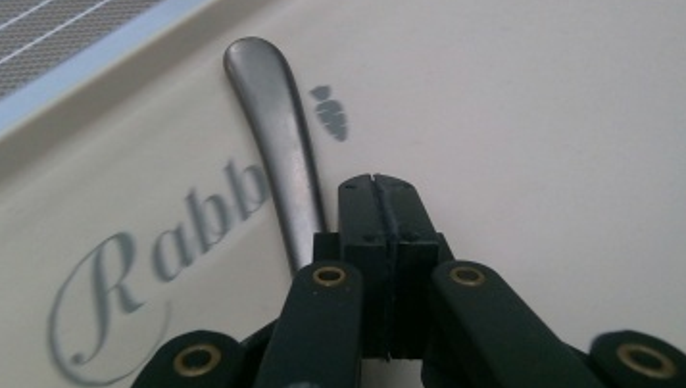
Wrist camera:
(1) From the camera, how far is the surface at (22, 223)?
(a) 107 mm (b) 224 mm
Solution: (a) 107 mm
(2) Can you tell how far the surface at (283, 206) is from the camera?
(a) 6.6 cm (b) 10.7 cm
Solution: (b) 10.7 cm
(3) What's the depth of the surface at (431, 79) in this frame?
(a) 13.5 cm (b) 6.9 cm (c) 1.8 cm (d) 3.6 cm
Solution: (a) 13.5 cm
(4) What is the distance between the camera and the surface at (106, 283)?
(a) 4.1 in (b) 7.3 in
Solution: (a) 4.1 in
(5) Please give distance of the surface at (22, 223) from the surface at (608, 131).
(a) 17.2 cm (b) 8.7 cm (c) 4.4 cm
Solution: (a) 17.2 cm
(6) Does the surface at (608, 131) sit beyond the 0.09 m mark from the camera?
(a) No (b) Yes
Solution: (b) Yes
